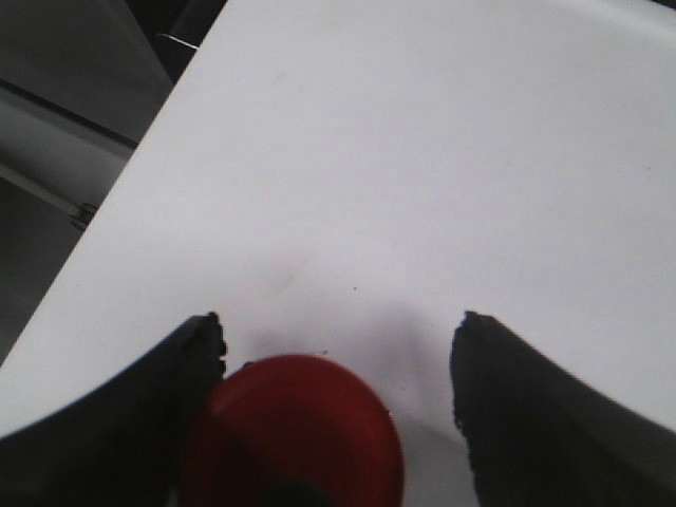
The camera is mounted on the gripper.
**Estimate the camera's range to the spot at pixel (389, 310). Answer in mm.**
169

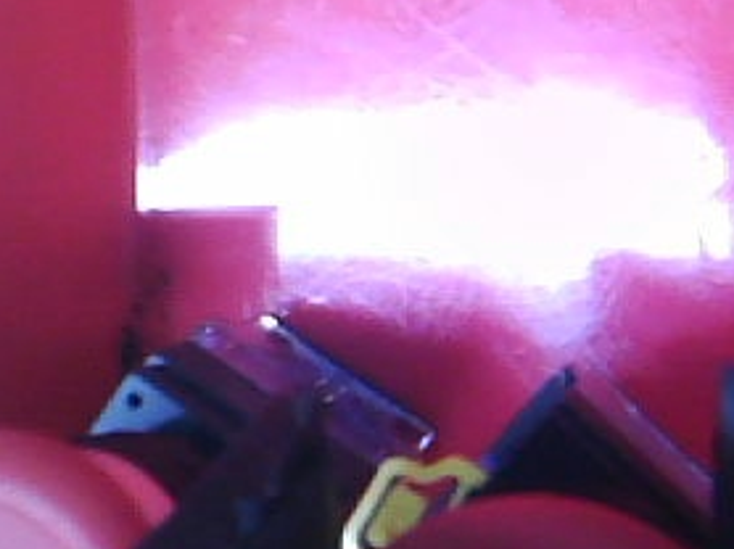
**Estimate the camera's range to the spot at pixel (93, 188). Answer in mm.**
208

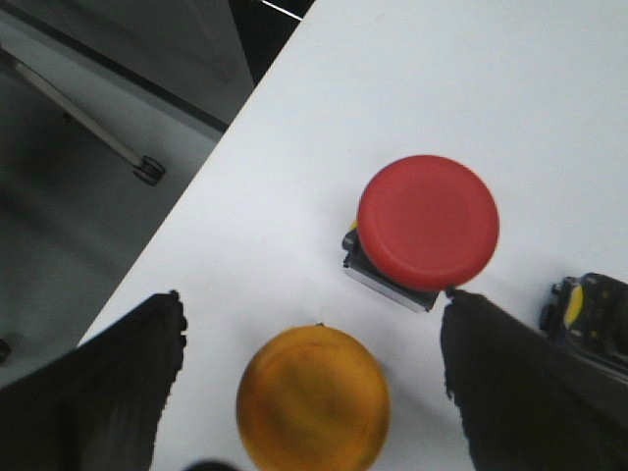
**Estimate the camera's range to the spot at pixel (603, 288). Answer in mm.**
160

